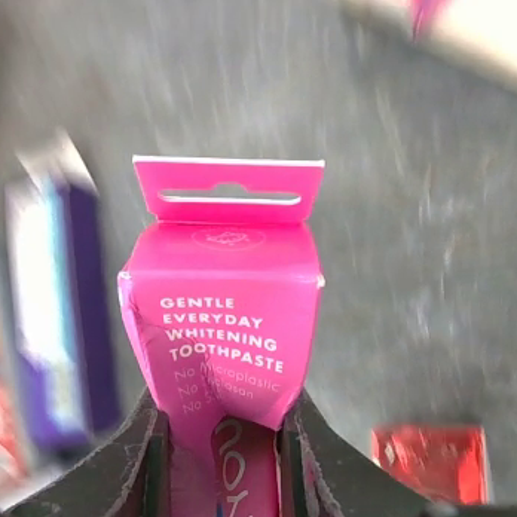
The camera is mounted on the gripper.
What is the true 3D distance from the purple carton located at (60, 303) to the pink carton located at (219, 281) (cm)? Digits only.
31.0
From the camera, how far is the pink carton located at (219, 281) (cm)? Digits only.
10.7
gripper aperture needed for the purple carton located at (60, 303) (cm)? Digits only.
6.5
